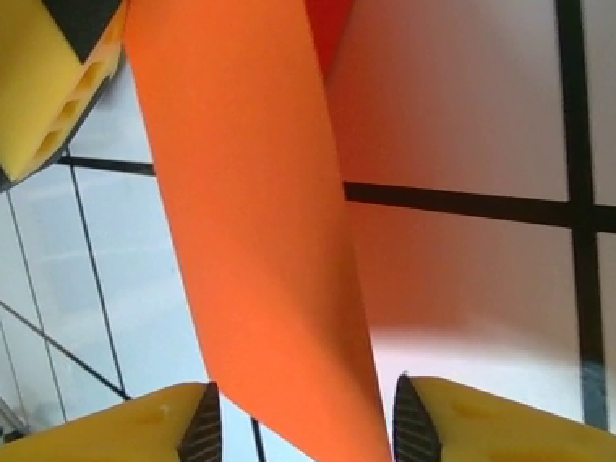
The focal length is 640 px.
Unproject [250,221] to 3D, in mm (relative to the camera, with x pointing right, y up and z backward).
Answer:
(-12, 2, -129)

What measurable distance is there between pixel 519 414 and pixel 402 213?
0.048 meters

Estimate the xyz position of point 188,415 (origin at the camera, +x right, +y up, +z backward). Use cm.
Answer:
(-1.4, -2.2, -7.9)

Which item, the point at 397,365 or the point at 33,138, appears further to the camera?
the point at 33,138

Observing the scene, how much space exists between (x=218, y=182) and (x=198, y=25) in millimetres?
33

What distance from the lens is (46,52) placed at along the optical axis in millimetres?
155

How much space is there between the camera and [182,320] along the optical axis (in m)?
0.205

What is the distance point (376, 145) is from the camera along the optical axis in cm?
11.8

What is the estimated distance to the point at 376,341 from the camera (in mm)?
135

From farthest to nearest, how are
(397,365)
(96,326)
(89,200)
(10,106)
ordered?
1. (96,326)
2. (89,200)
3. (10,106)
4. (397,365)

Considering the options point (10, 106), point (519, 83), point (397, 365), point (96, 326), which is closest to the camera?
point (519, 83)

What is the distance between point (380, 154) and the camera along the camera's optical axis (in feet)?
0.388

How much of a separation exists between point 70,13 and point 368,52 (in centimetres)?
8.2

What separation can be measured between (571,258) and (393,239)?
35mm

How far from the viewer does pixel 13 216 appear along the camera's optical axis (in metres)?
0.326

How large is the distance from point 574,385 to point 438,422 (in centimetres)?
3.7

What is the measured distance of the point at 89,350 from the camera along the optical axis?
290 mm

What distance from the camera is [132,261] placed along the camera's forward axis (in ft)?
0.731

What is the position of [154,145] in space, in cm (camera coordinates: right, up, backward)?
(-4.0, 2.2, -16.4)

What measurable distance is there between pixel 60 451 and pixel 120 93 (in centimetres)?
13.9

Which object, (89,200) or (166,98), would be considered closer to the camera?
(166,98)

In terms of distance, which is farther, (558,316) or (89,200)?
(89,200)

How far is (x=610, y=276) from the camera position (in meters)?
0.092
